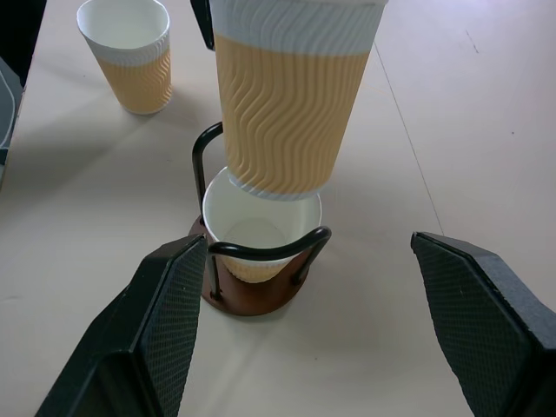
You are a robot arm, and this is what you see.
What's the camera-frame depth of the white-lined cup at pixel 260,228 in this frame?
281 millimetres

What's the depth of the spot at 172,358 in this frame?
70 millimetres

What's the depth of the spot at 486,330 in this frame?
68 millimetres

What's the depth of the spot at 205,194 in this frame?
202 millimetres

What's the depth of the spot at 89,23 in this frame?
287 millimetres

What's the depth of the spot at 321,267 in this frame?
301 millimetres

